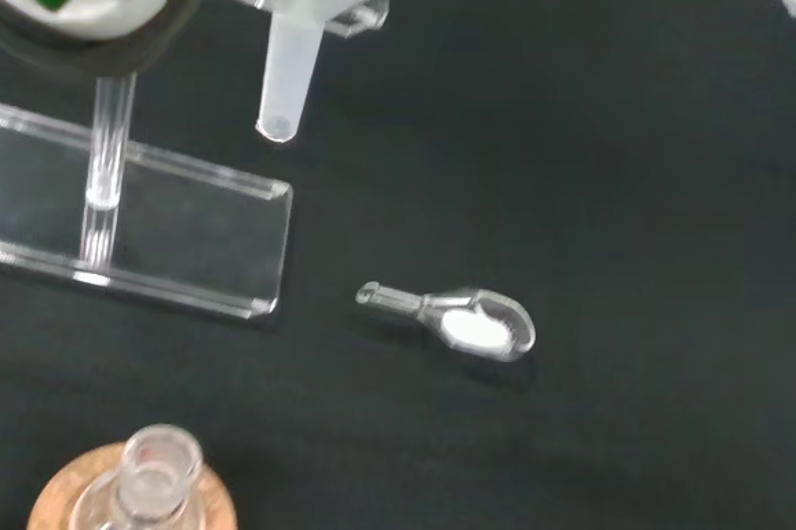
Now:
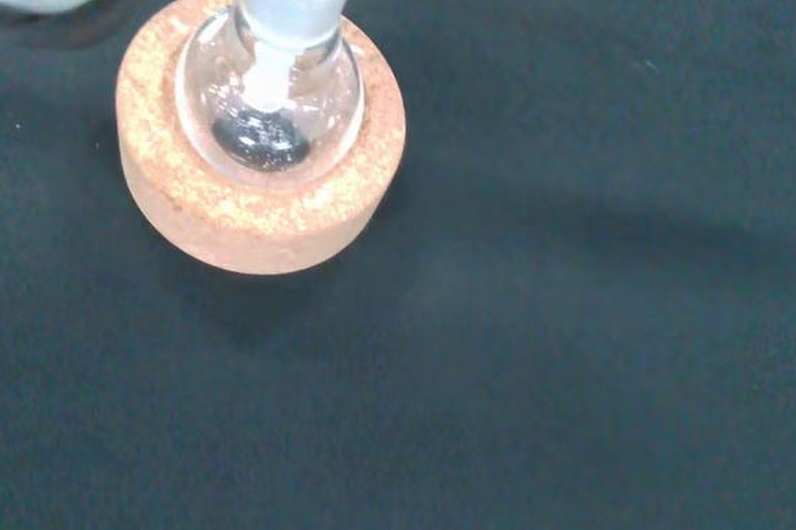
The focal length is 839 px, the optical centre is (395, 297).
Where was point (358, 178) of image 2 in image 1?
out of view
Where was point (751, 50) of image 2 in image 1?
[503, 448]
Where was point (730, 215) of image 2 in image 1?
out of view
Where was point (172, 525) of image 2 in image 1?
out of view
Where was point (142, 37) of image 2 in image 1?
[49, 489]
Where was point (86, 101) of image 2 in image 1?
[3, 525]
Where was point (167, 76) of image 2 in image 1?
[64, 517]
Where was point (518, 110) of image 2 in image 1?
[329, 507]
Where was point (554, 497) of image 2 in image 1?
out of view
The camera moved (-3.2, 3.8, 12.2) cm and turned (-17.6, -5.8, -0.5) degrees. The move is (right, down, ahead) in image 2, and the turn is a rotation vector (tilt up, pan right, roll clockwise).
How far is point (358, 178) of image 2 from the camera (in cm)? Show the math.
In image 1: out of view, so can't triangulate
Depth by eye ≈ 23.1 cm
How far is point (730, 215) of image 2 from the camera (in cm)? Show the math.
In image 1: out of view, so can't triangulate
Depth by eye ≈ 29.7 cm
